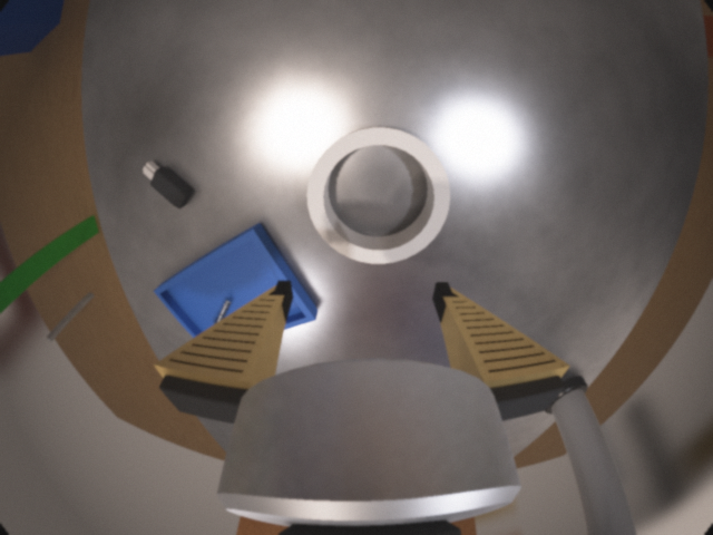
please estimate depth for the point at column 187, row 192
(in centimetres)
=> About 19.5 cm.
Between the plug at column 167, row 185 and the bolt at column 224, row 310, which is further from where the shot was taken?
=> The bolt is farther.
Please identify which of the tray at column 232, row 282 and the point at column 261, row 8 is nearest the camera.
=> Pretty sure it's the point at column 261, row 8.
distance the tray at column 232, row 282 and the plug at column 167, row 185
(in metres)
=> Approximately 0.111 m.
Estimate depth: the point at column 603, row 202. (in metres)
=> Depth: 0.185 m.
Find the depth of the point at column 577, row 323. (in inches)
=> I'd say 10.4 in.
